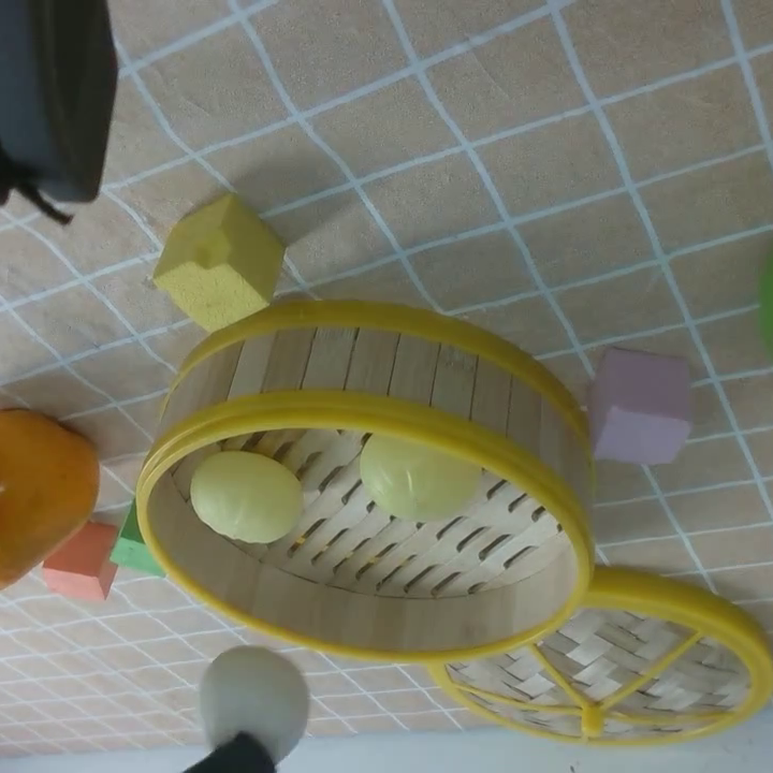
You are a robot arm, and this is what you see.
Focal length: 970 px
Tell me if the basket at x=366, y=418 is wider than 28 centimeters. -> Nope.
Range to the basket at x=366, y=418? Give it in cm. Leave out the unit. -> 39.2
